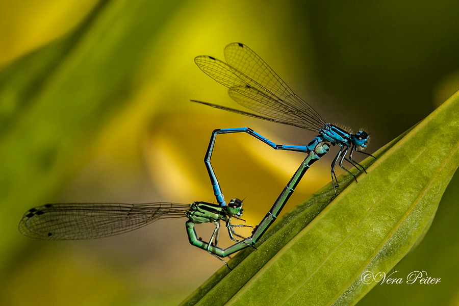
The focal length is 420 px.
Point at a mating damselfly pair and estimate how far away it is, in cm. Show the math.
Position in the image: (246, 94)
Edge pixels: (31, 236), (314, 111)
Size in the image = sqrt((314 - 31)^2 + (236 - 111)^2) = 309 px
Physical size: about 4.1 cm
Distance from the camera = focal length * physical size / size in the image = 420 * 4.1 / 309 = 5.6 cm
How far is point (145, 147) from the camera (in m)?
0.072
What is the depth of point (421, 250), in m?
0.036
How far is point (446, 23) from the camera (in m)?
0.057
